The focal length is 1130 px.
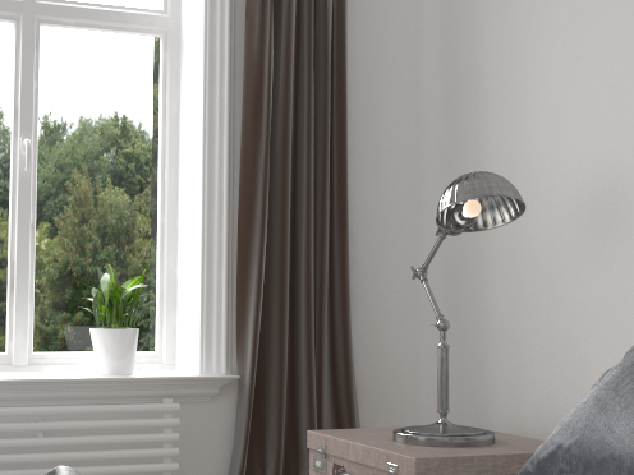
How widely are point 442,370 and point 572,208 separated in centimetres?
67

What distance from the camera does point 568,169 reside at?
337 centimetres

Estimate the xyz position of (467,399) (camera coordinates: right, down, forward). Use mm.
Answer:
(505, 544, 3851)

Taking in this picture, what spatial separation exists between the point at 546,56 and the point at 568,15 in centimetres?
15

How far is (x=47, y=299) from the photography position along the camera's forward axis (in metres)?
3.98

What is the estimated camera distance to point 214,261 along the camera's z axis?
3879 mm

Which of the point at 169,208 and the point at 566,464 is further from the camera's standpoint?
the point at 169,208

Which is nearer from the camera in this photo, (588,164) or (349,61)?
(588,164)

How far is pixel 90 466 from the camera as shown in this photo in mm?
3547

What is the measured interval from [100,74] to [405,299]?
4.54 feet

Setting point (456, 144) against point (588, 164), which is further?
point (456, 144)

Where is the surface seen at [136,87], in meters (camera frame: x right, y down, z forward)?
(-0.67, -0.55, 4.15)

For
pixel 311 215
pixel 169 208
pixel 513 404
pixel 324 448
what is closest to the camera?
pixel 324 448

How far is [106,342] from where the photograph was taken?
3.77 meters

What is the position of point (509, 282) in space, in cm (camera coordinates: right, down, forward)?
(61, 14, 364)

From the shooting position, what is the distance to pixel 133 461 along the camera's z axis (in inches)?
146

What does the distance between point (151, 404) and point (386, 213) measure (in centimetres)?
112

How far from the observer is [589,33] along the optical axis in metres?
3.29

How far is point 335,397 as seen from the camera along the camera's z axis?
3.94 meters

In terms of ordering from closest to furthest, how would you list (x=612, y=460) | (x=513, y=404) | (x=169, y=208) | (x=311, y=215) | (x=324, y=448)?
(x=612, y=460) → (x=324, y=448) → (x=513, y=404) → (x=311, y=215) → (x=169, y=208)

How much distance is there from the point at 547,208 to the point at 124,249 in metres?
1.54

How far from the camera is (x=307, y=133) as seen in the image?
388 centimetres

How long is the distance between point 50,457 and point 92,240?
2.88ft
